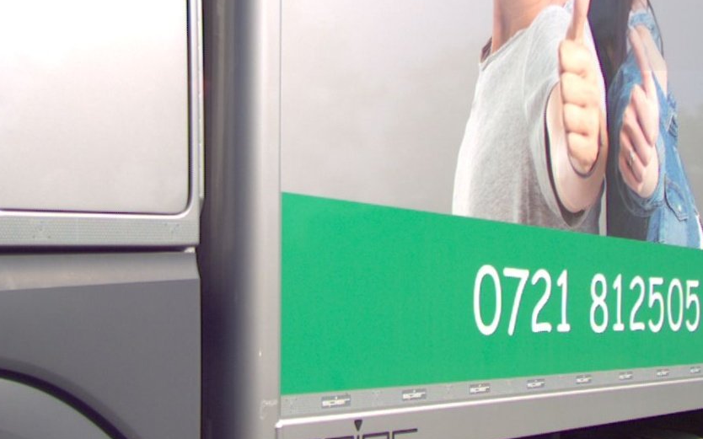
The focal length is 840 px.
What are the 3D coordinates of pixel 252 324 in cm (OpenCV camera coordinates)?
(-22, 22, 182)

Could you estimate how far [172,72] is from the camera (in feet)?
5.36

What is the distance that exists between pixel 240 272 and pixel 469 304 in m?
0.88

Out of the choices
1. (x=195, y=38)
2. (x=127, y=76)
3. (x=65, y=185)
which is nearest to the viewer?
(x=127, y=76)

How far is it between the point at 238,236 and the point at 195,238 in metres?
0.11

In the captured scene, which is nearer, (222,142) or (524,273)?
(222,142)

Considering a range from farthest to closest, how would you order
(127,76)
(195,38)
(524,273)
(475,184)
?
(524,273) > (475,184) > (195,38) > (127,76)

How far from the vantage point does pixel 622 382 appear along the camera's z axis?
3472 mm

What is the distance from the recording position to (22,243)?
1.64m

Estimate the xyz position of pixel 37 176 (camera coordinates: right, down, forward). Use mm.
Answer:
(-657, -92, 1700)

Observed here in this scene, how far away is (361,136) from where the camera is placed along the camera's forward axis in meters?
2.06

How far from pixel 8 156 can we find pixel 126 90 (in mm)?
264

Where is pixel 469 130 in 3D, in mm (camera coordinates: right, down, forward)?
(341, -251, 2632)

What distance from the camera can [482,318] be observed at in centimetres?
265

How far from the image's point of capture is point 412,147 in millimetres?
2439

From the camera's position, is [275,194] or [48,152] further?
[275,194]

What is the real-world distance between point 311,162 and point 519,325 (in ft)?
3.60

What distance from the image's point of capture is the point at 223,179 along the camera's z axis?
2.12 m

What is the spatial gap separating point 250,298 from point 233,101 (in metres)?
0.41

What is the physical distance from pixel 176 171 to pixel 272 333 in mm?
590

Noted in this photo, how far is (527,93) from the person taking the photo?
291 cm

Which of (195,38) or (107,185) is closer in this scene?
(195,38)

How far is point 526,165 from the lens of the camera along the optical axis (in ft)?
9.48
